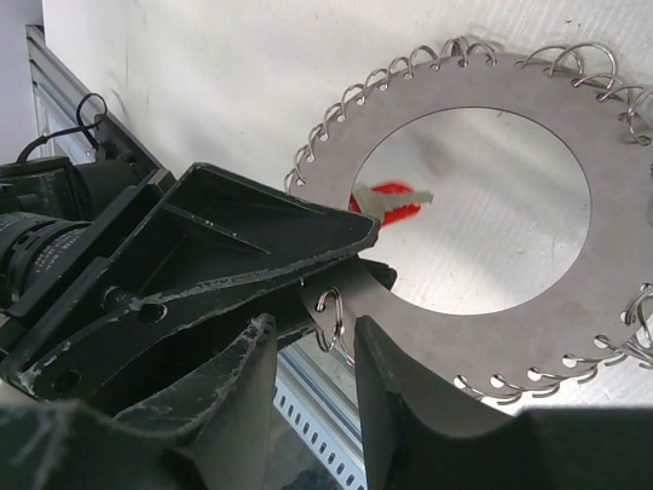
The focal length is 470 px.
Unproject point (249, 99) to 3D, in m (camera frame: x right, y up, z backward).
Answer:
(-0.054, 0.101, -0.331)

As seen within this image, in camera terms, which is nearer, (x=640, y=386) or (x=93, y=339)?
(x=93, y=339)

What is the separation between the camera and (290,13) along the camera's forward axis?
0.28m

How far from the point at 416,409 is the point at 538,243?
0.17 m

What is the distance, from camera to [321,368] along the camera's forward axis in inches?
14.29

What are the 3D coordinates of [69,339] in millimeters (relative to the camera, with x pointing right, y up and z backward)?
(-81, -30, -144)

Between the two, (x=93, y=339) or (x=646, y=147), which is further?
(x=646, y=147)

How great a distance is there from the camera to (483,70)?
8.09 inches

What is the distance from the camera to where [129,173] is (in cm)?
45.0

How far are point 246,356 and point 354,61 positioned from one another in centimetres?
20.3

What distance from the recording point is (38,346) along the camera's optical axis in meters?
0.14

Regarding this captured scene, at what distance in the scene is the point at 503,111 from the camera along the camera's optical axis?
8.30 inches

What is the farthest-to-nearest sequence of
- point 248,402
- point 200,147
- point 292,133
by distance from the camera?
point 200,147 → point 292,133 → point 248,402

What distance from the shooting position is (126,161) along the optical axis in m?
0.46

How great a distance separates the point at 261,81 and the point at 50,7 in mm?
380

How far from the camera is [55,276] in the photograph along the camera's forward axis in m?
0.16

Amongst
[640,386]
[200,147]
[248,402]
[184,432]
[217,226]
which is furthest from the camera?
[200,147]

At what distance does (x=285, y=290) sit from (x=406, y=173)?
0.353 feet

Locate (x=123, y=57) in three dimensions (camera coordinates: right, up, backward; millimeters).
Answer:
(-190, 175, -443)

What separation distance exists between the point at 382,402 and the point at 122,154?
1.524 feet

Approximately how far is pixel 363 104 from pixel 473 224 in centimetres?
8.0

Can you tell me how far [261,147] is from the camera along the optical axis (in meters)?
0.34

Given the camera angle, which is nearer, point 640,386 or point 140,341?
point 140,341
